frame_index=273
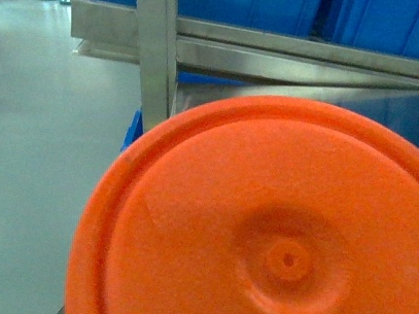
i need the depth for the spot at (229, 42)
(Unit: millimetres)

765

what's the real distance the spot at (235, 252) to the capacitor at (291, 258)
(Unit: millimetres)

10

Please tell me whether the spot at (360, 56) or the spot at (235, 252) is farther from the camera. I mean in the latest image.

spot at (360, 56)

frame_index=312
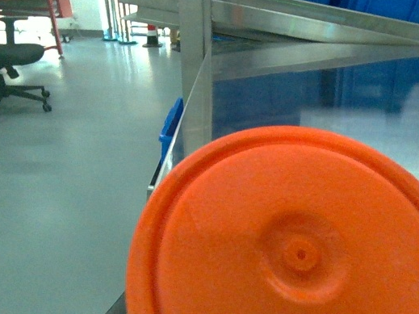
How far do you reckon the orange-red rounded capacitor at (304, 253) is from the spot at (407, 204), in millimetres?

25

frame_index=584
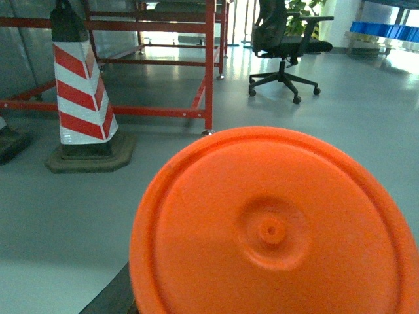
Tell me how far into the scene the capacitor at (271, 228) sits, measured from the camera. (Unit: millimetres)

70

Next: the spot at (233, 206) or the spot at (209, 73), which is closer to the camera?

spot at (233, 206)

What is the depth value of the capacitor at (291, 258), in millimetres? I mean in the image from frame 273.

74

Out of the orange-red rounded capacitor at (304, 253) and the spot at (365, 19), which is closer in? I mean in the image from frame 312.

orange-red rounded capacitor at (304, 253)

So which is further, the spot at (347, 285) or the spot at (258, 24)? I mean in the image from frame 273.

spot at (258, 24)

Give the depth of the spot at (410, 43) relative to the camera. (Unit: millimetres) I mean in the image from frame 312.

688

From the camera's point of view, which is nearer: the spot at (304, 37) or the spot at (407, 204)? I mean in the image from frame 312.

spot at (407, 204)

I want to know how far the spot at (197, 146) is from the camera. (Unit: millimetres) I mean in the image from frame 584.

74

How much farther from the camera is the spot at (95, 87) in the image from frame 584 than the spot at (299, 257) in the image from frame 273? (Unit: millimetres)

1022

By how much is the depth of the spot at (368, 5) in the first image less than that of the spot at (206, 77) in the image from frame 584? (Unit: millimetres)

573

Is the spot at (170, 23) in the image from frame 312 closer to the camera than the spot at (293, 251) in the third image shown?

nope

